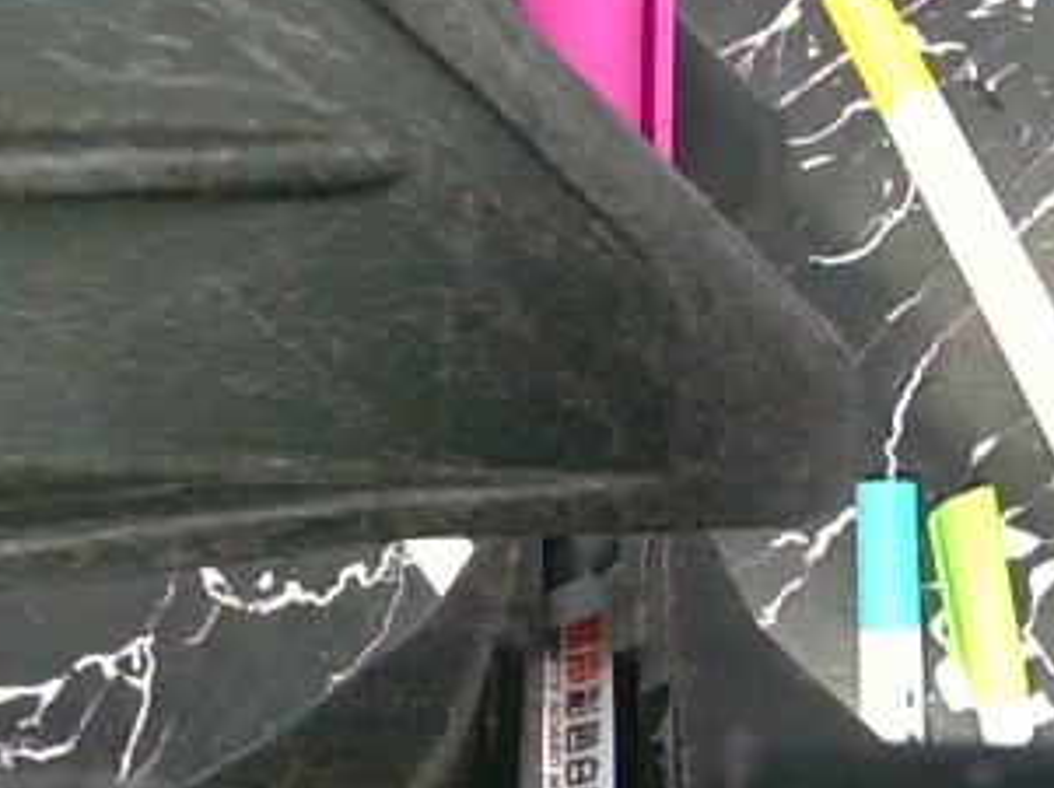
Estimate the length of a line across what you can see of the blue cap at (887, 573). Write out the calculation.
True size ≈ 3.0 cm
Edge pixels: (887, 481), (887, 628)
Apparent size = 628 − 481 = 147 px
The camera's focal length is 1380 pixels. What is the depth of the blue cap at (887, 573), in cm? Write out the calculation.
Distance from the camera = focal length × true size ÷ apparent size = 1380 × 3.0 ÷ 147 = 28.2 cm
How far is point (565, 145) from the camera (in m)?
0.08
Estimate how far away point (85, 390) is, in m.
0.08
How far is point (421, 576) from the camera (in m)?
0.32
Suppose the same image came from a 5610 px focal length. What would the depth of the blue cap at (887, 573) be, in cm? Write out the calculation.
Distance from the camera = focal length × true size ÷ apparent size = 5610 × 3.0 ÷ 147 = 114.5 cm
